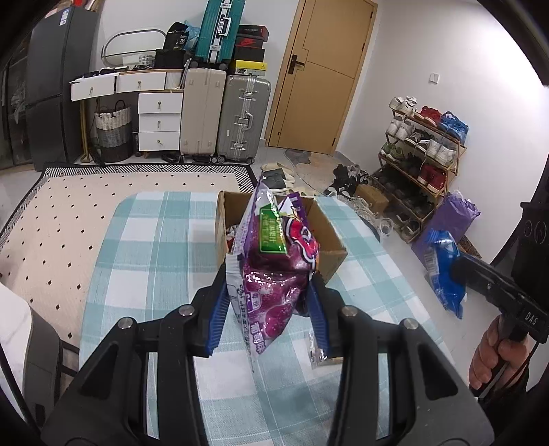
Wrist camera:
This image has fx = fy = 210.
> How much farther from the camera is the surface at [315, 36] than the surface at [132, 286]? (in meters)
The surface at [315, 36] is farther by 1.53 m.
> Check: the surface at [133, 177] nearer than 1 m to camera?
no
> Seen from the camera, which is farther off, the surface at [445, 214] or the surface at [312, 166]?
The surface at [312, 166], I'd say.
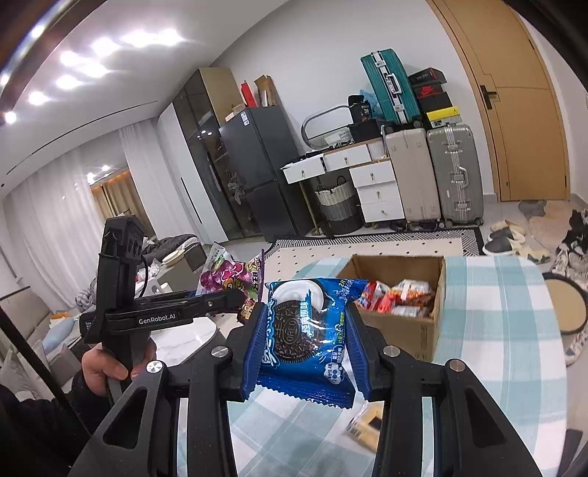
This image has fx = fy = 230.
> How much farther from the camera is the surface at [151, 195] than the surface at [488, 316]? (in meters)
The surface at [151, 195] is farther by 2.83 m.
> Check: the surface at [216, 190] nearer than 5 m to camera?
yes
> Seen from the camera, which is farther off, the surface at [410, 367] or the surface at [321, 434]?
The surface at [321, 434], I'd say.
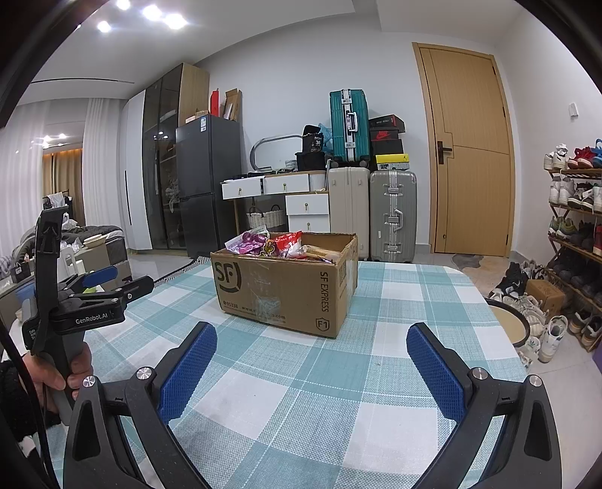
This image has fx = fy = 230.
> How much farther from the camera is the surface at [193, 180] than the surface at [405, 123]? (in meters)
The surface at [193, 180] is farther by 0.29 m.
> Check: the surface at [227, 298] nearer than 0.86 m to camera?
yes
